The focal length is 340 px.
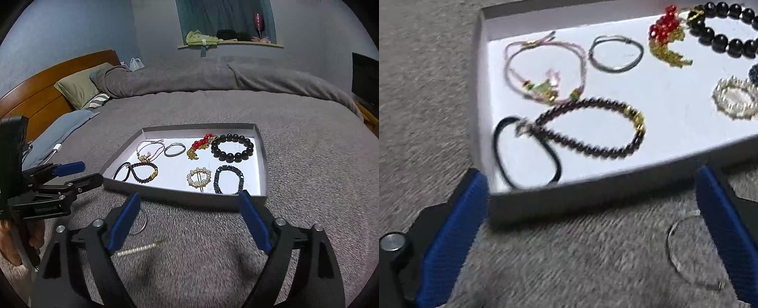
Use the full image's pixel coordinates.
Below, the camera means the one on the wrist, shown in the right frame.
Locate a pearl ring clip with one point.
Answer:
(736,98)

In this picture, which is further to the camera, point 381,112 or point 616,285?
point 381,112

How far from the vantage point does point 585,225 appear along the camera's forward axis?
192mm

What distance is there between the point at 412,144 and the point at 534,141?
3.47 inches

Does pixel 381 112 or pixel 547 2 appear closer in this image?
pixel 381 112

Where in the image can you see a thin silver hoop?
(685,250)

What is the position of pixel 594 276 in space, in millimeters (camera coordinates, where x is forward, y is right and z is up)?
(174, 13, -66)

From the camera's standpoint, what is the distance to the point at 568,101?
24.9 cm

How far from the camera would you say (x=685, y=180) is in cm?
20.4

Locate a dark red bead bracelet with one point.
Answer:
[594,128]

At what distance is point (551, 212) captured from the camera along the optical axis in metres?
0.20

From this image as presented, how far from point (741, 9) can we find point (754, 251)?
31.3 cm

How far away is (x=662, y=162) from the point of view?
0.17 m

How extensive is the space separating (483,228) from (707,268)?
0.13 metres

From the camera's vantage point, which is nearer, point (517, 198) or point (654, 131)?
point (517, 198)

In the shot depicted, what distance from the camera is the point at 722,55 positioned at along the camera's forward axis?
27.5cm

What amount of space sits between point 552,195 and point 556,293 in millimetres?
53

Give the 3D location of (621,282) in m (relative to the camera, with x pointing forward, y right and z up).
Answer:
(0.171, 0.026, -0.069)

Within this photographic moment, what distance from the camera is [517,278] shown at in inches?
6.88

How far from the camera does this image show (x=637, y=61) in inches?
10.73
